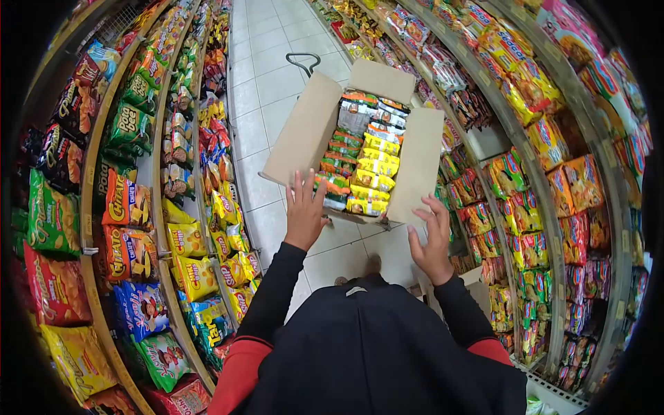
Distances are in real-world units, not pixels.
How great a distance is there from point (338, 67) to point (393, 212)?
6.107 ft

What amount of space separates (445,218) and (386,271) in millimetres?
944

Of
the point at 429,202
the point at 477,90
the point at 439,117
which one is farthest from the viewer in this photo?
the point at 477,90

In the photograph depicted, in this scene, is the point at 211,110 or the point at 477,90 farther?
the point at 211,110

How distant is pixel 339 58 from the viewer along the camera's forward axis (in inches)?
67.59

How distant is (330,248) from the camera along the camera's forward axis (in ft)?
4.374

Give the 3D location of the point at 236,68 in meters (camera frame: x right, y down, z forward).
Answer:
(-1.079, -1.486, 1.798)

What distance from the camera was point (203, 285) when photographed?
2.159 feet

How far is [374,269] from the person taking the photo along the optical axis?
1.238m

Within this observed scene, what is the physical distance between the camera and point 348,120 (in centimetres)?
61.2

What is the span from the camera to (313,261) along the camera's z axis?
4.375 feet

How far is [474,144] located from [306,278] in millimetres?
1211

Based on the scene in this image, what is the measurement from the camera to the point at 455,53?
19.18 inches

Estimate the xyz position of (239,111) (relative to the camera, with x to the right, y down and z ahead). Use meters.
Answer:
(-0.838, -0.812, 1.608)

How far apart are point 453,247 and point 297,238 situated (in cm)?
101.9

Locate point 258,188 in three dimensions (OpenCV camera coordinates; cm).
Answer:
(-55.8, -10.9, 147.3)

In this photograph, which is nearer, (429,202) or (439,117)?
(429,202)

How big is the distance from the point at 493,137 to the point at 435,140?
0.463 meters

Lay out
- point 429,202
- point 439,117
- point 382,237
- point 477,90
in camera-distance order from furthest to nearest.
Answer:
point 382,237, point 477,90, point 439,117, point 429,202

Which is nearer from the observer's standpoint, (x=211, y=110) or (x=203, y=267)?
(x=203, y=267)

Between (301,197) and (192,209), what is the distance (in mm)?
763

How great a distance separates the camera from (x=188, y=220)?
81.0cm

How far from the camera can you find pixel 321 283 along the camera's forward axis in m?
1.288
